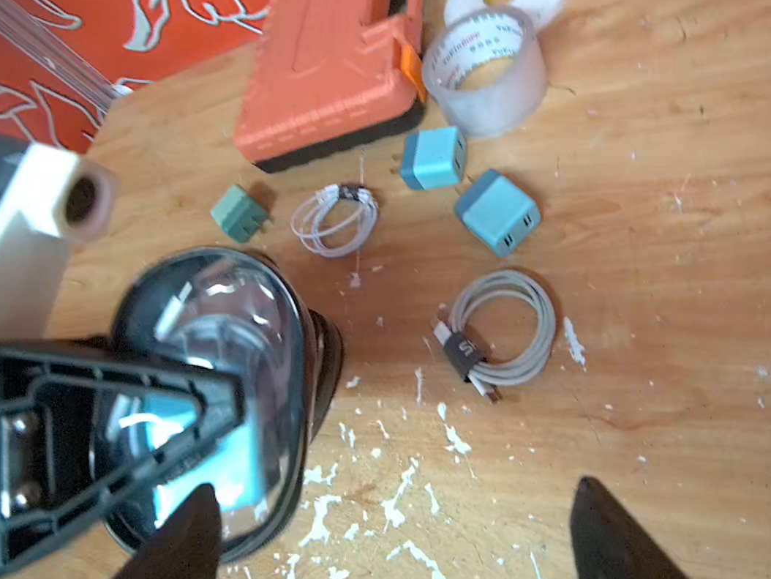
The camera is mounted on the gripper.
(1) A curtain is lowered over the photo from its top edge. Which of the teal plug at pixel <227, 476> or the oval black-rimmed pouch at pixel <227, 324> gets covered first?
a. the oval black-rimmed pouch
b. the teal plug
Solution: a
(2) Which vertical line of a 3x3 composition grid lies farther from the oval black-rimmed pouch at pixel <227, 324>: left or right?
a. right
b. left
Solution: a
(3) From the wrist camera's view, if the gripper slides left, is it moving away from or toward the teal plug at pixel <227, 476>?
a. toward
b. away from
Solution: a
